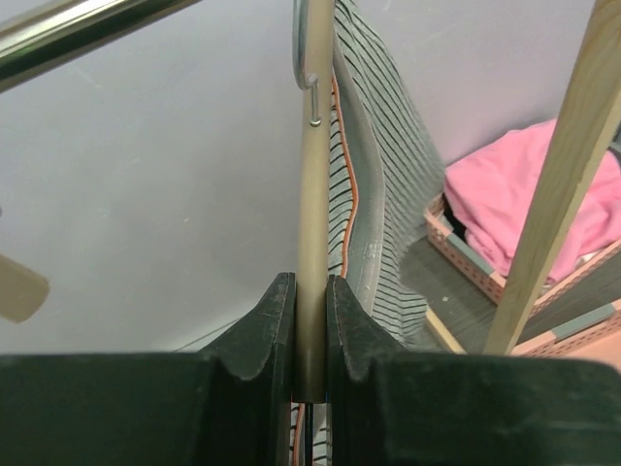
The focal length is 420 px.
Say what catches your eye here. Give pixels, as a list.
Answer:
- wooden hanger (310, 146)
- striped cloth (382, 194)

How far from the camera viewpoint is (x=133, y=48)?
350 millimetres

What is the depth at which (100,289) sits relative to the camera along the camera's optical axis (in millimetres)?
514

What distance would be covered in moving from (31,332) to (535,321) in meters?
0.655

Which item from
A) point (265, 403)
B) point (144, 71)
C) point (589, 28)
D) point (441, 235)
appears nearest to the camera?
point (265, 403)

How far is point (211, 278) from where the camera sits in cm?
58.3

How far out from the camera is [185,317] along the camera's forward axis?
62.1cm

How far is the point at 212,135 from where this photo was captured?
43.3 cm

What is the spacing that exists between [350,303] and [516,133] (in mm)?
592

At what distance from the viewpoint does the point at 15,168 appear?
37.4 centimetres

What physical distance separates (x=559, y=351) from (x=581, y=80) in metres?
0.441

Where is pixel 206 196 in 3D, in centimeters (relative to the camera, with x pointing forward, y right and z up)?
(48.3, -12.0, 4.2)

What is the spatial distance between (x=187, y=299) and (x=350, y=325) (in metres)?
0.537

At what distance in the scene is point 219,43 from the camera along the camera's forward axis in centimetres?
37.4

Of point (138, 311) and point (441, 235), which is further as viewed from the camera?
point (441, 235)

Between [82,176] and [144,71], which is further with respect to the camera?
[82,176]

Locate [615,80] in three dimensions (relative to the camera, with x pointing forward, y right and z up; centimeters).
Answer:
(17.5, 12.9, 6.5)

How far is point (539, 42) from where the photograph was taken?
1.762 ft
